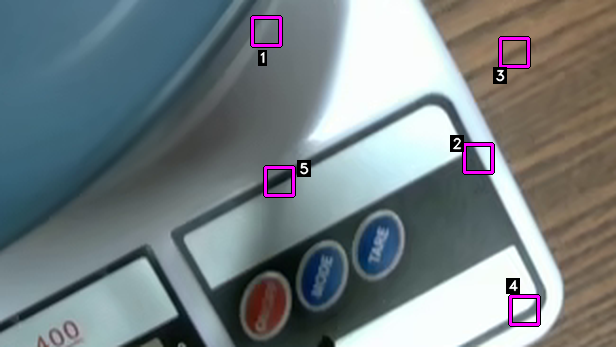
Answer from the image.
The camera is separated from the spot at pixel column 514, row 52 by sixteen centimetres.
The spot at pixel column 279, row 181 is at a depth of fourteen centimetres.
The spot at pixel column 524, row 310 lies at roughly fourteen centimetres from the camera.
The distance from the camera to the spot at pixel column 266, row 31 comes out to fourteen centimetres.
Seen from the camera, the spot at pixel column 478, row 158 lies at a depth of fourteen centimetres.
